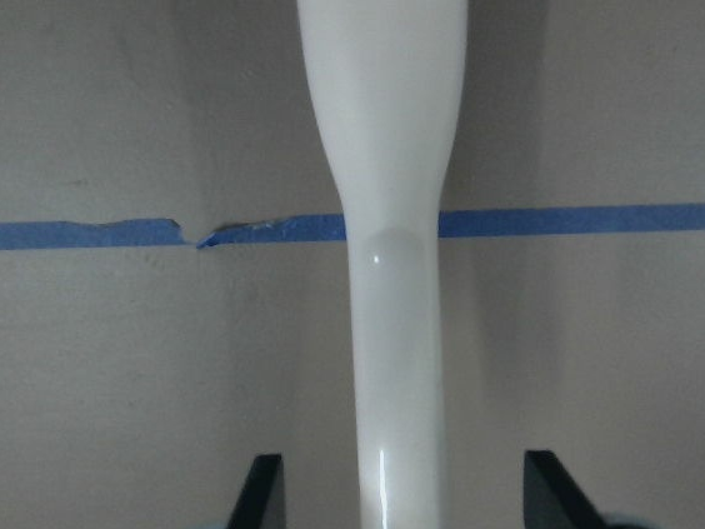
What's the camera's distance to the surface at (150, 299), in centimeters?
~21.4 cm
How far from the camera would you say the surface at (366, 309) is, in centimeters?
~14.8 cm
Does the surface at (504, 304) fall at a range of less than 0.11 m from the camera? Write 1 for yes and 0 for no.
0
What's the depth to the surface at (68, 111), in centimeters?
~18.7 cm
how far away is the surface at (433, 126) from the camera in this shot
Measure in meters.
~0.136 m
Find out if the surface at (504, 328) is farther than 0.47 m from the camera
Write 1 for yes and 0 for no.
0
